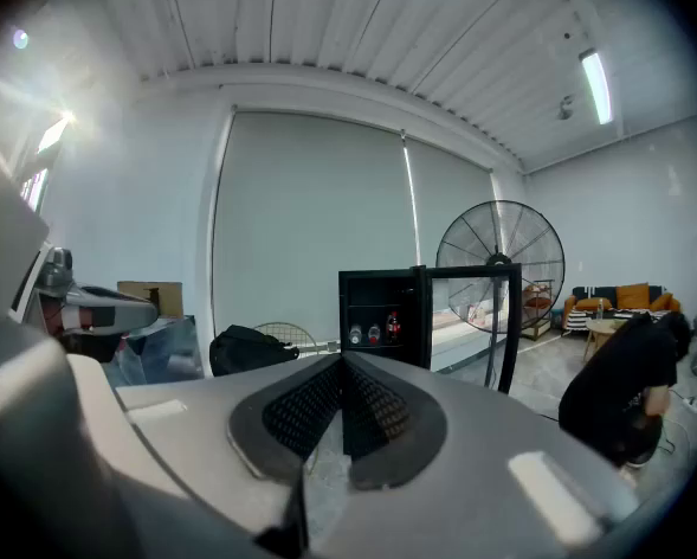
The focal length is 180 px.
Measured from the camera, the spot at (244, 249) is 1.172 m away.
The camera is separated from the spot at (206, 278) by 1.035 m.
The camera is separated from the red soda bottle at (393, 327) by 0.867 m.
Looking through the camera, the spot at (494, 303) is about 0.548 m away.
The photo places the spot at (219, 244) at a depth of 1.114 m.
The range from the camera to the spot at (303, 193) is 1.282 m.
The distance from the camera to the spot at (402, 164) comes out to 1.540 m.
